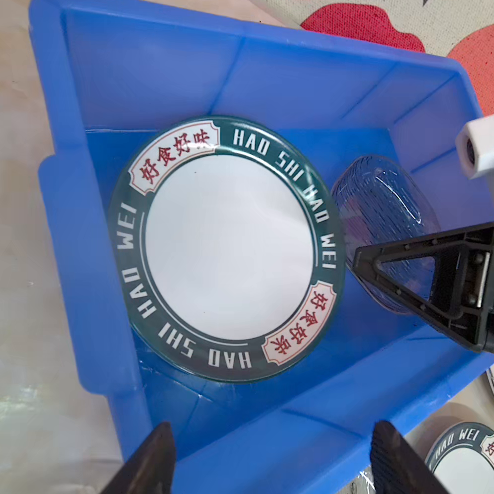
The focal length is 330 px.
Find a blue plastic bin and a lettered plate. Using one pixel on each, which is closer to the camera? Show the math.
Blue plastic bin: pixel (141, 66), depth ≈ 19.4 cm
Lettered plate: pixel (224, 215), depth ≈ 25.6 cm
Compare the depths: 19.4 < 25.6
Closer: blue plastic bin
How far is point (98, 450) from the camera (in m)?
0.20
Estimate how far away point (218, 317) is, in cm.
23.2
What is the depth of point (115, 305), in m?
0.13
